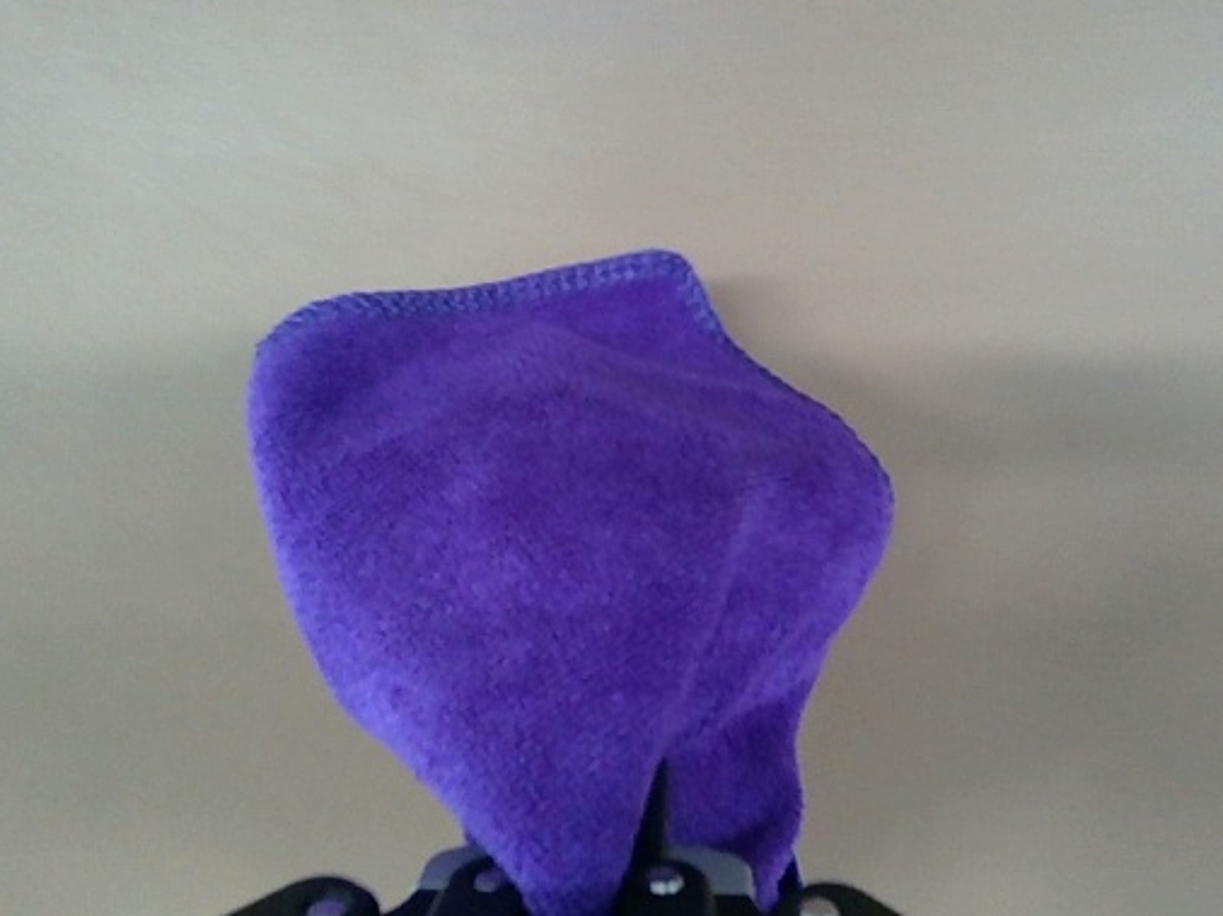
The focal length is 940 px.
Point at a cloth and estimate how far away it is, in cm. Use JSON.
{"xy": [578, 549], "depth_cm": 16.3}
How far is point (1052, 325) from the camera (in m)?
0.247
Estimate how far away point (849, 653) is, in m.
0.268
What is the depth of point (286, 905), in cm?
10.9
